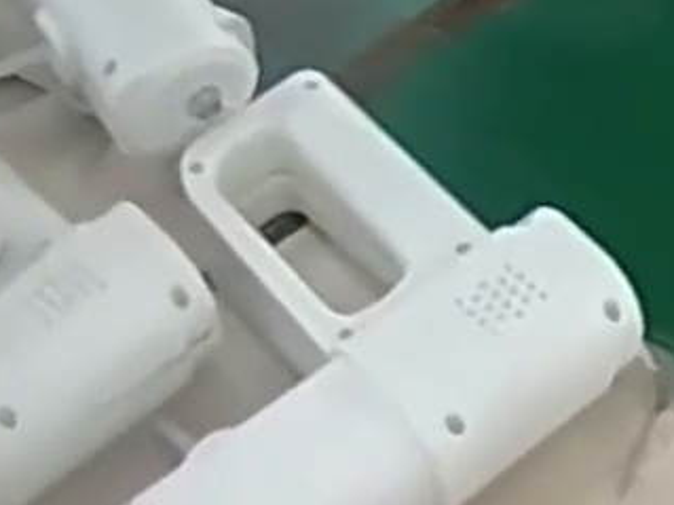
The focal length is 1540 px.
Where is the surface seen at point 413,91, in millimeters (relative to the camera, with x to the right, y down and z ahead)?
(39, -81, 780)

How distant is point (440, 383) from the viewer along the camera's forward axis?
529mm

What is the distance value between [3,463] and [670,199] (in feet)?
1.409

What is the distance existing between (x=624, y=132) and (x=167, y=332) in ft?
1.137

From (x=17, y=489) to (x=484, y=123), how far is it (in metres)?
0.345

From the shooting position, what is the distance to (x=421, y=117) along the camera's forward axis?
0.781 m

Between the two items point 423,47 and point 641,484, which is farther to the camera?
point 423,47

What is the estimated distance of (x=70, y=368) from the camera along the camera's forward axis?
55.1 centimetres

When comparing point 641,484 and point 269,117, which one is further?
point 269,117

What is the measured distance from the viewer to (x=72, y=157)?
724 millimetres

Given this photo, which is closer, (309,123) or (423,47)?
(309,123)

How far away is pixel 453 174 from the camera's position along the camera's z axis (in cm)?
78.6

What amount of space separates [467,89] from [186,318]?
0.276 metres

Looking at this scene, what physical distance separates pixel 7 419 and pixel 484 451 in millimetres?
167

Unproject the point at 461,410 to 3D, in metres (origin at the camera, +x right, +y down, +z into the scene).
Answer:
(0.043, 0.054, 0.524)

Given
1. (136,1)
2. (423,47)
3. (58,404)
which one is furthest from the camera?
(423,47)

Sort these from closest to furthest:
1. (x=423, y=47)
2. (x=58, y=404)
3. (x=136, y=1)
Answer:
(x=58, y=404) → (x=136, y=1) → (x=423, y=47)

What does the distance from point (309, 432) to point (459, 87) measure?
314 mm

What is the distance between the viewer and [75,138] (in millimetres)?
720

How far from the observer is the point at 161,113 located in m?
0.621

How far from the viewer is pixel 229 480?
0.509 meters

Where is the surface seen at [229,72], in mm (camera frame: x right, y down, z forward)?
(-43, -72, 623)

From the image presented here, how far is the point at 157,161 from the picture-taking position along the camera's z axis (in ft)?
2.101
